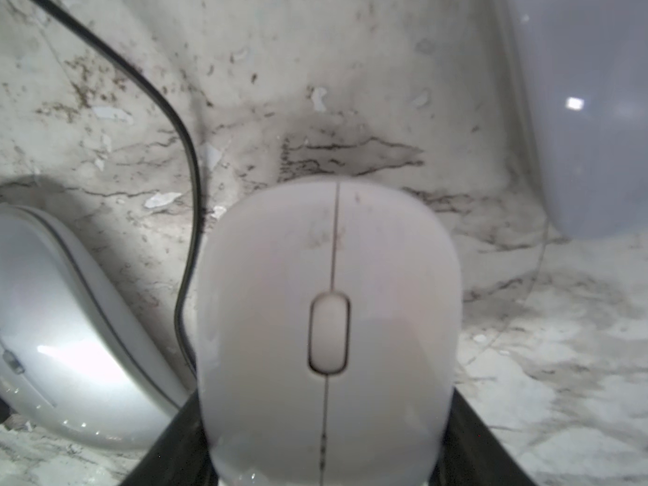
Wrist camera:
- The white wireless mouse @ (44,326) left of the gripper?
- yes
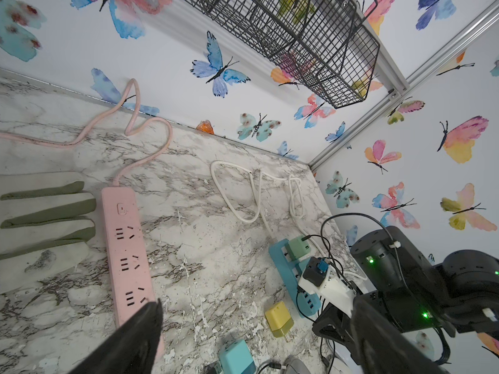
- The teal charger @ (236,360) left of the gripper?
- yes
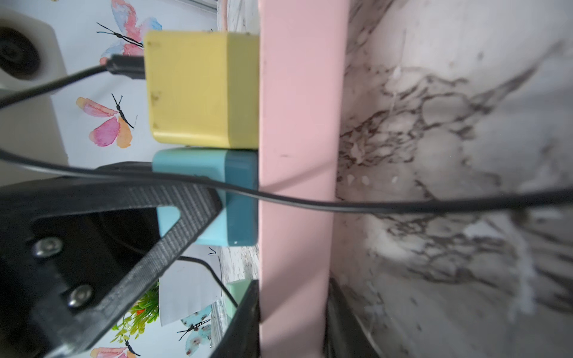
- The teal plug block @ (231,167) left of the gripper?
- yes
